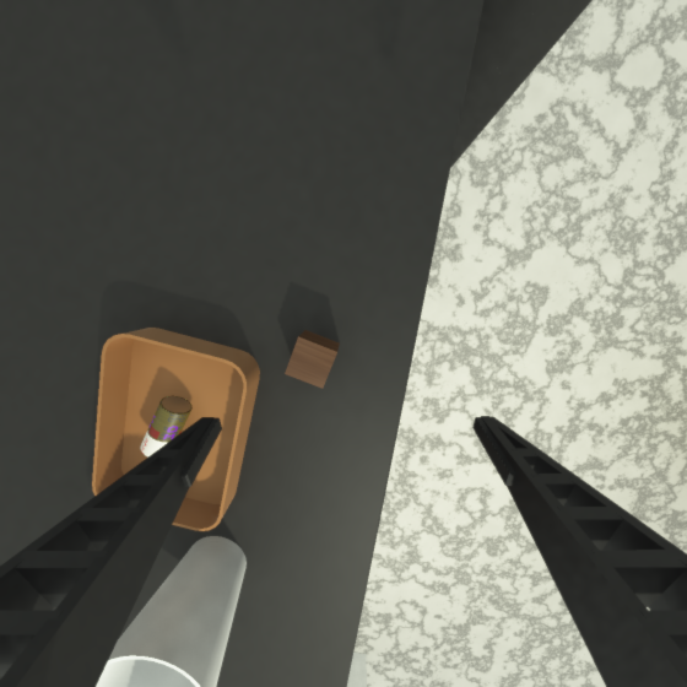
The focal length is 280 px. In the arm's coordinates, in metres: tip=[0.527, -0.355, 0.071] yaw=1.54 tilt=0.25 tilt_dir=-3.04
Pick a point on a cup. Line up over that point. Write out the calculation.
Cup: pixel (183, 622)
Where the gripper would land: (351, 346)
Gap right in the picture ≈ -0.129 m
Gap up in the picture ≈ -0.199 m
Picture right, in the arm's axes = (cos(yaw), sin(yaw)) = (cos(1.54), sin(1.54)) = (0.031, 1.000)
Picture up, in the arm's axes = (-sin(yaw), cos(yaw)) = (-1.000, 0.031)
Move = gap right * picture right + gap up * picture up = -0.129 * (0.031, 1.000) + (-0.199) * (-1.000, 0.031) = (0.195, -0.135) m
Target = tip + move = (0.527, -0.355) + (0.195, -0.135) = (0.722, -0.490) m
Length of the move = sqrt(0.195^2 + (-0.135)^2) = 0.237 m
Lined up before the move (within 0.02 m)? 0.237 >= 0.02, so no
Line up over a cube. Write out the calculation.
Cube: pixel (312, 358)
Where the gripper would land: (351, 346)
Gap right in the picture ≈ -0.031 m
Gap up in the picture ≈ -0.003 m
Picture right, in the arm's axes = (cos(yaw), sin(yaw)) = (cos(1.54), sin(1.54)) = (0.031, 1.000)
Picture up, in the arm's axes = (-sin(yaw), cos(yaw)) = (-1.000, 0.031)
Move = gap right * picture right + gap up * picture up = -0.031 * (0.031, 1.000) + (-0.003) * (-1.000, 0.031) = (0.002, -0.031) m
Target = tip + move = (0.527, -0.355) + (0.002, -0.031) = (0.529, -0.386) m
Length of the move = sqrt(0.002^2 + (-0.031)^2) = 0.031 m
Lined up before the move (within 0.02 m)? 0.031 >= 0.02, so no
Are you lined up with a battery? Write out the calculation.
Battery: pixel (166, 423)
Where the gripper would land: (351, 346)
Gap right in the picture ≈ -0.158 m
Gap up in the picture ≈ -0.062 m
Picture right, in the arm's axes = (cos(yaw), sin(yaw)) = (cos(1.54), sin(1.54)) = (0.031, 1.000)
Picture up, in the arm's axes = (-sin(yaw), cos(yaw)) = (-1.000, 0.031)
Move = gap right * picture right + gap up * picture up = -0.158 * (0.031, 1.000) + (-0.062) * (-1.000, 0.031) = (0.057, -0.160) m
Target = tip + move = (0.527, -0.355) + (0.057, -0.160) = (0.584, -0.515) m
Length of the move = sqrt(0.057^2 + (-0.160)^2) = 0.170 m
Lined up (within 0.02 m)? 0.170 >= 0.02, so no
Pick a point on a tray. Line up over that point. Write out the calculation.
Tray: pixel (185, 378)
Where the gripper would land: (351, 346)
Gap right in the picture ≈ -0.152 m
Gap up in the picture ≈ -0.030 m
Picture right, in the arm's axes = (cos(yaw), sin(yaw)) = (cos(1.54), sin(1.54)) = (0.031, 1.000)
Picture up, in the arm's axes = (-sin(yaw), cos(yaw)) = (-1.000, 0.031)
Move = gap right * picture right + gap up * picture up = -0.152 * (0.031, 1.000) + (-0.030) * (-1.000, 0.031) = (0.025, -0.153) m
Target = tip + move = (0.527, -0.355) + (0.025, -0.153) = (0.552, -0.508) m
Length of the move = sqrt(0.025^2 + (-0.153)^2) = 0.155 m
Lined up before the move (within 0.02 m)? 0.155 >= 0.02, so no
